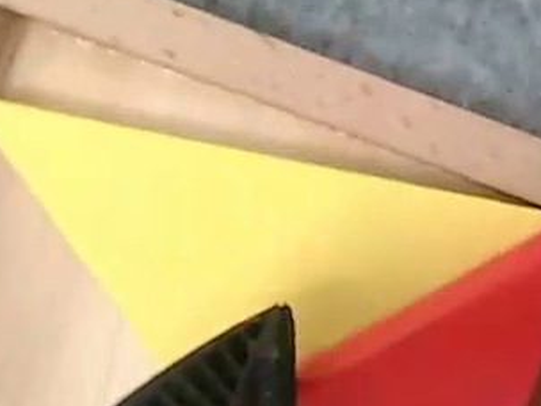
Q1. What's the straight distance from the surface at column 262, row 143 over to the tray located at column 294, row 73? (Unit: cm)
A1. 1.3 centimeters

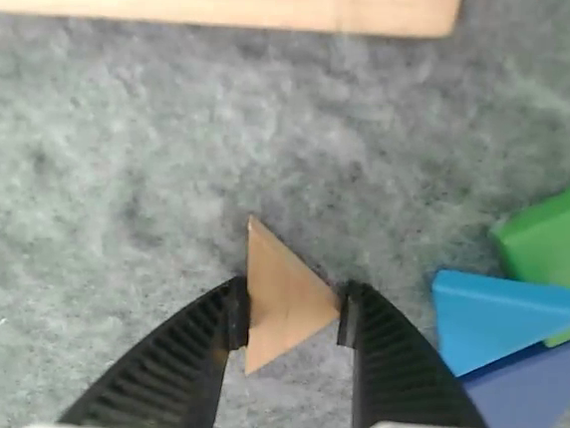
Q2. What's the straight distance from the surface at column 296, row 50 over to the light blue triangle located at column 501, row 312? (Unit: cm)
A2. 7.6 centimeters

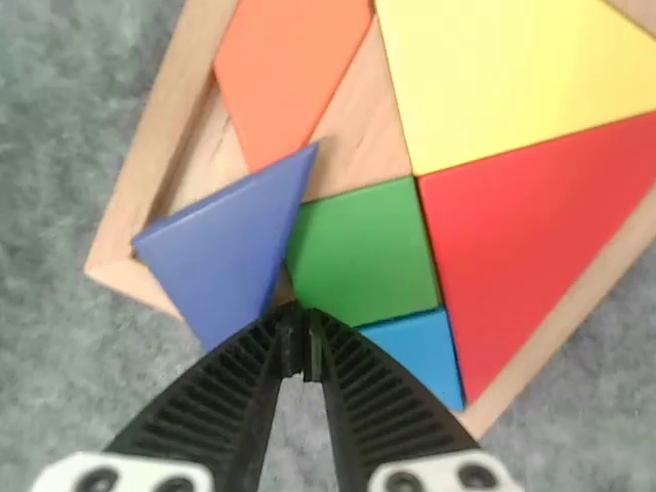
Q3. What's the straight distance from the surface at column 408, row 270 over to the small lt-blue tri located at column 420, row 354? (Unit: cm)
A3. 2.7 centimeters

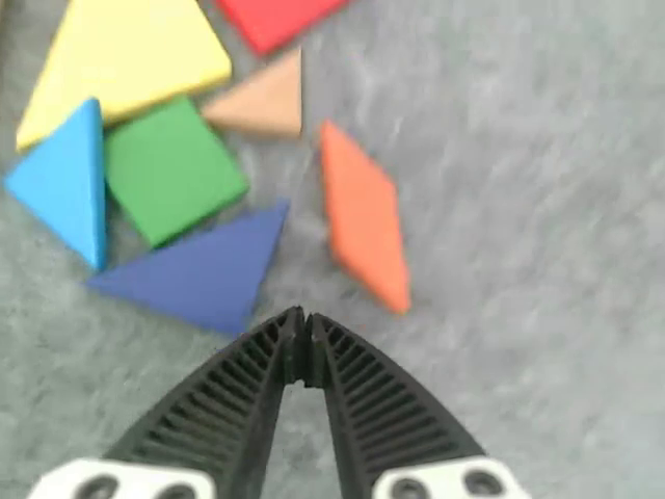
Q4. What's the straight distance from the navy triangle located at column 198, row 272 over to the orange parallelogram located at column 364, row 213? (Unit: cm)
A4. 6.3 centimeters

